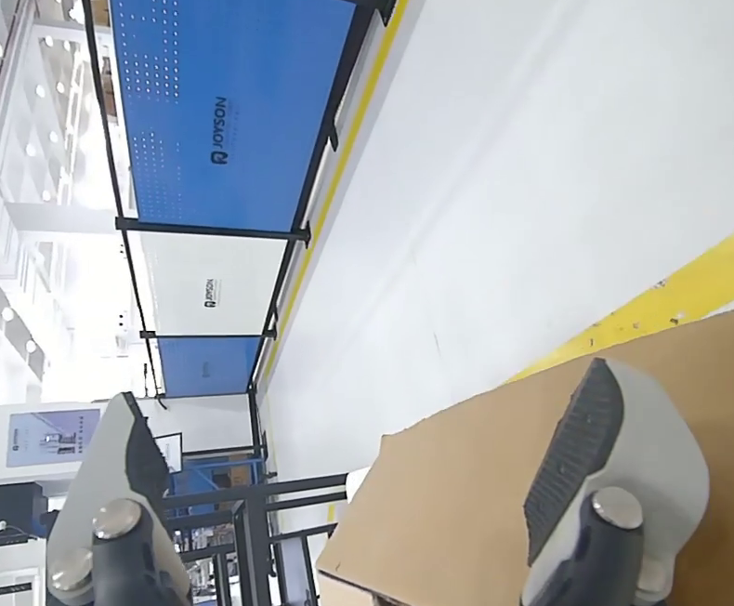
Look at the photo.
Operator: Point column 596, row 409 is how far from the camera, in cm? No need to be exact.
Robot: 9 centimetres
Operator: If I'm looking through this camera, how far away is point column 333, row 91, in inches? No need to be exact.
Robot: 89 inches
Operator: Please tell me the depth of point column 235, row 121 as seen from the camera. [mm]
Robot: 2265 millimetres
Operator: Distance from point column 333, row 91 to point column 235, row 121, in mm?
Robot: 493 millimetres
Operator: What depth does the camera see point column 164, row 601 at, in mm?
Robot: 64 millimetres
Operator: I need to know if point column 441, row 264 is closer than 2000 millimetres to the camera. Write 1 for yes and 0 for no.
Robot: 1
